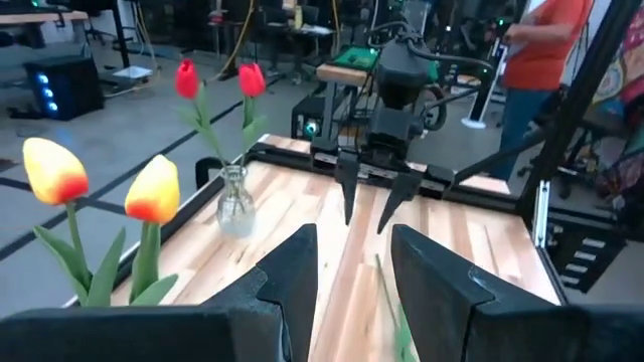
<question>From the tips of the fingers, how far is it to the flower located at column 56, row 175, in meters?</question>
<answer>0.217 m.</answer>
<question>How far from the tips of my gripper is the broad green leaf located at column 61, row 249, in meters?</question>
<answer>0.229 m.</answer>
